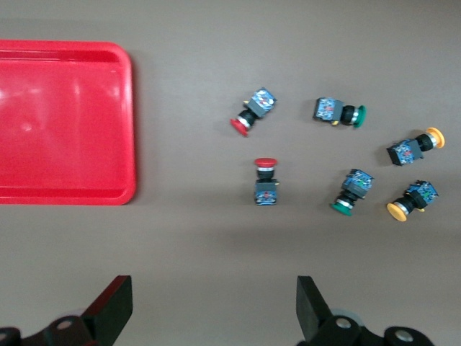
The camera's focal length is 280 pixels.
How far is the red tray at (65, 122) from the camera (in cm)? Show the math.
Actual size: about 26.2 cm
Opposite edges: (68, 41), (68, 204)
Size in pixels = 204 - 41 = 163 px
Distance = focal length * actual size / size in pixels = 280 * 26.2 / 163 = 45.0 cm
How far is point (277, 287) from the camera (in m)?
0.53
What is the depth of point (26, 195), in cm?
47.4
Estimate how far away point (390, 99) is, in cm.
47.5
